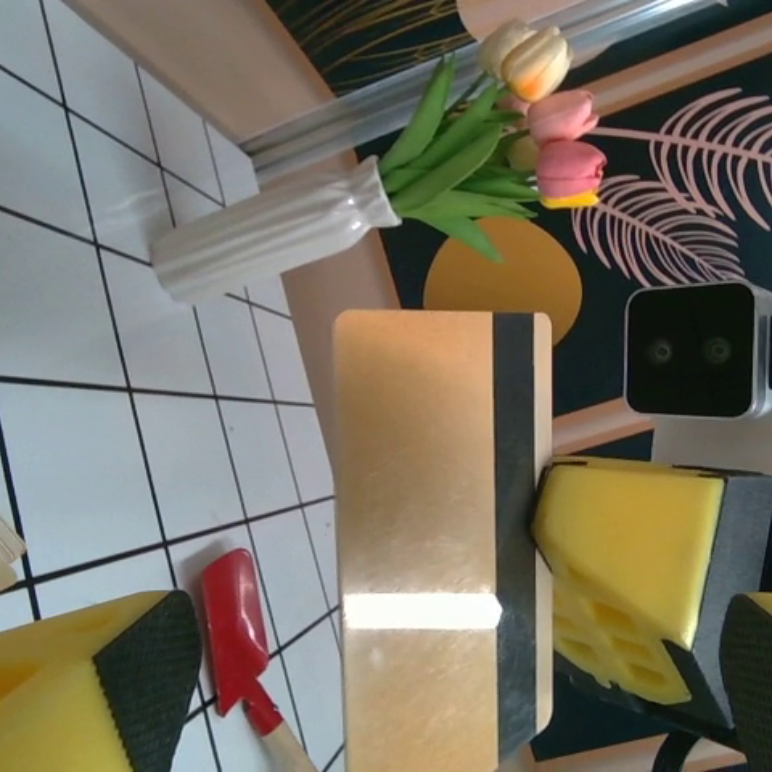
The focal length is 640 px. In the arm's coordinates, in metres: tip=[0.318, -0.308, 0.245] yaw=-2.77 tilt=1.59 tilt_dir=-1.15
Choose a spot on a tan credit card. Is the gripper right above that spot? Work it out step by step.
Tan credit card: pixel (423, 484)
Where the gripper would land: (373, 645)
Offset right in the image ~ -0.014 m, ignoring height (the point only appears right of the landing spot because of the viewpoint)
Offset up in the image ~ 0.015 m
Image right, in the arm's axes = (cos(yaw), sin(yaw)) = (cos(-2.77), sin(-2.77)) = (-0.932, -0.363)
Image up, in the arm's axes = (-sin(yaw), cos(yaw)) = (0.363, -0.932)
Move = offset right * image right + offset up * image up = -0.014 * (-0.932, -0.363) + 0.015 * (0.363, -0.932) = (0.018, -0.009) m
Target = tip + move = (0.318, -0.308) + (0.018, -0.009) = (0.336, -0.317) m
Distance to move = sqrt(0.018**2 + (-0.009)**2) = 0.02012 m
Lined up (within 0.02 m)? 0.02012 >= 0.02, so no
